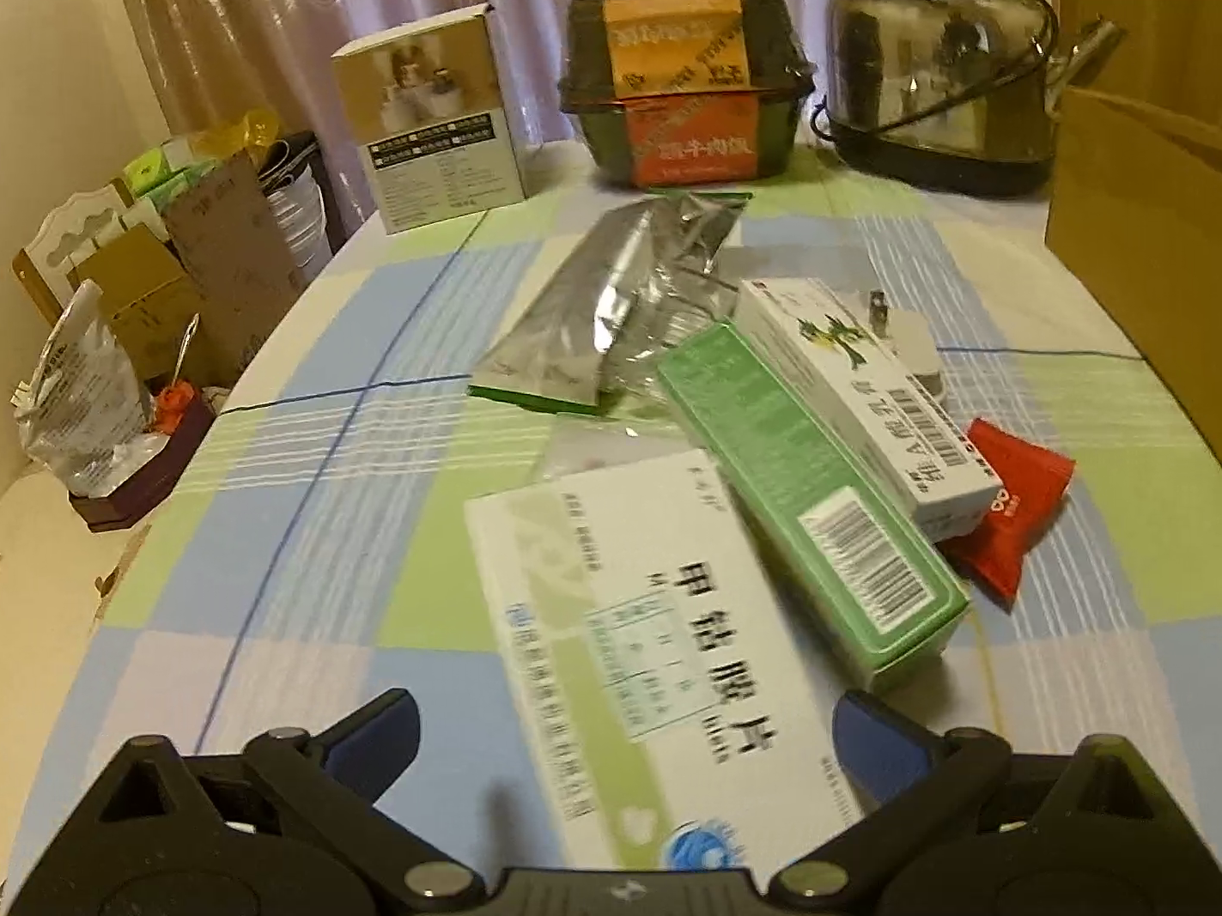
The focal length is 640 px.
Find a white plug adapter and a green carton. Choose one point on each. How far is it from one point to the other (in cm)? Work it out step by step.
White plug adapter: at (911, 344), depth ≈ 25.8 cm
Green carton: at (811, 500), depth ≈ 16.1 cm
Gap in the image plane ≈ 11.1 cm
Depth gap = 25.8 - 16.1 = 9.7 cm
Total distance = √(gap in the image plane² + depth gap²) = √(11.1² + 9.7²) = 14.7 cm
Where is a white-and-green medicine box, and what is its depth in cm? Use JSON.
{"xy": [640, 644], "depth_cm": 14.9}
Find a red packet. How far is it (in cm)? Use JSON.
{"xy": [1018, 506], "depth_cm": 20.4}
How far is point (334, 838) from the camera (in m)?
0.065
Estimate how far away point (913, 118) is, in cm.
38.9
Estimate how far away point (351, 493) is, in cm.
29.2
